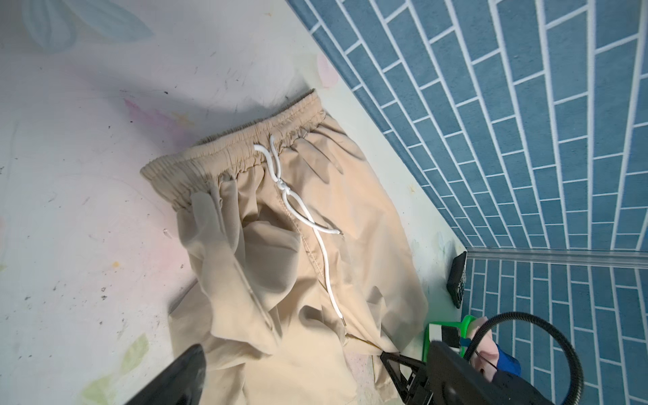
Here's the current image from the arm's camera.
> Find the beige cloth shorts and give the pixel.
<316, 245>
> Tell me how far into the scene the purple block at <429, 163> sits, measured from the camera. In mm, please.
Not in frame
